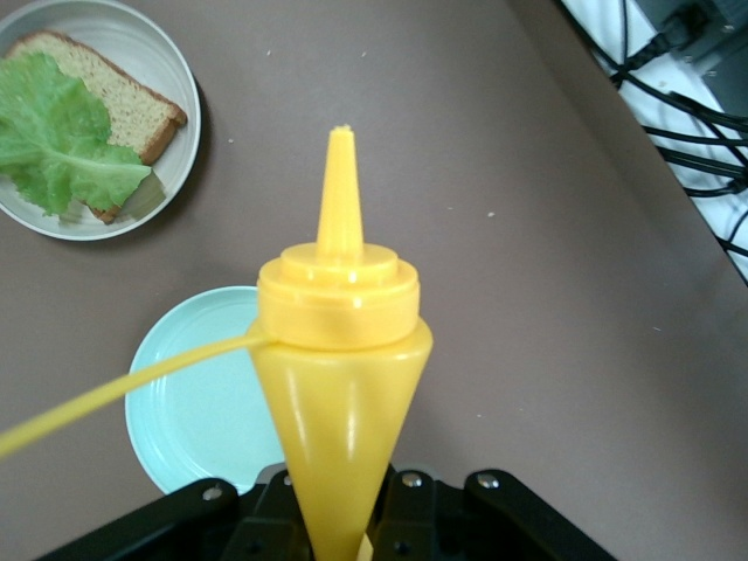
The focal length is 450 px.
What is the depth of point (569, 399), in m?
0.392
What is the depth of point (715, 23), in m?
0.342
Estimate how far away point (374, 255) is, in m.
0.107
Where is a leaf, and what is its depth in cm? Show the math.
Location: (59, 158)
Edges: (12, 179), (97, 98)
Apparent span = √((97 − 12)² + (179 − 98)²) = 117 px
True span ≈ 10.0 cm
Depth = focal length × true span / apparent span = 450 × 10.0 / 117 = 38.5 cm
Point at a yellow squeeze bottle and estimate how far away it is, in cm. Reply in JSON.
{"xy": [341, 365], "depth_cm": 9.5}
